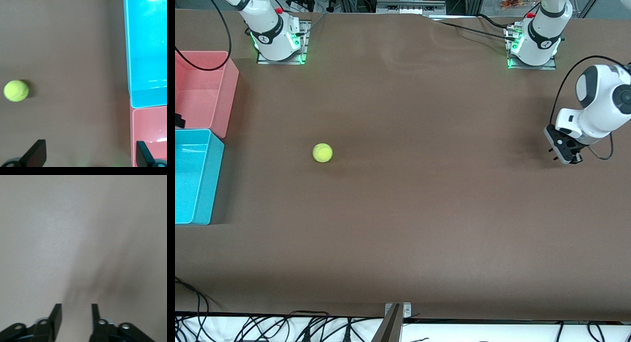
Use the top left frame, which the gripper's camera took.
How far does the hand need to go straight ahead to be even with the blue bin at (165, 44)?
32.6 cm
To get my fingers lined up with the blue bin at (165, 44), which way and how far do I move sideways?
20.7 cm right
